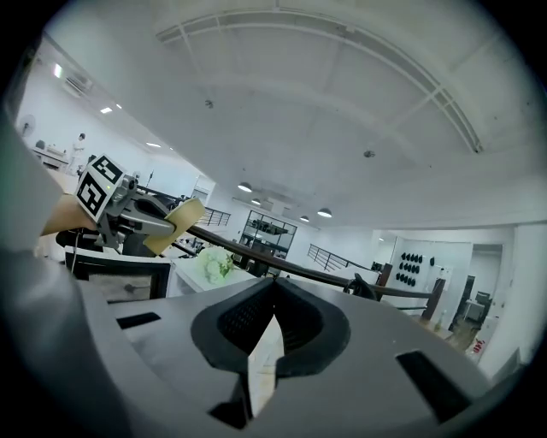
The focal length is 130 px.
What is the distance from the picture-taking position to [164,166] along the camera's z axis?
17.852ft

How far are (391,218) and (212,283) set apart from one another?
156.37 inches

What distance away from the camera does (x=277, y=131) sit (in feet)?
9.220

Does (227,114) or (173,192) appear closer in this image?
(227,114)

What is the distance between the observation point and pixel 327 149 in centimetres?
291.3

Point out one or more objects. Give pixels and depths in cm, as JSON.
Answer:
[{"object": "container", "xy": [188, 216], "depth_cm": 23.7}]

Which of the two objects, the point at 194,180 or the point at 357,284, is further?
the point at 194,180

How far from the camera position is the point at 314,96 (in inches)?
69.04

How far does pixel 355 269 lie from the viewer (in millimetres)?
2644

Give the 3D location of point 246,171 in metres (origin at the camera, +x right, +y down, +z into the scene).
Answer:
(-1.154, -1.802, 5.162)

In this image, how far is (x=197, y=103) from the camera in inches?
81.77

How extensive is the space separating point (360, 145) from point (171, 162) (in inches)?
319.61

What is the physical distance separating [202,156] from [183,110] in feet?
6.417

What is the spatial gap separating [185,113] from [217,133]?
1.011 metres

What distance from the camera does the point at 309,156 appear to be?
10.999ft

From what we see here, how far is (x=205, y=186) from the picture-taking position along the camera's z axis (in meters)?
6.102

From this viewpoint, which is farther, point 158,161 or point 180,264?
point 158,161

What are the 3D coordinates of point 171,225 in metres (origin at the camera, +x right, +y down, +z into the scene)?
(-0.194, 0.020, 0.207)
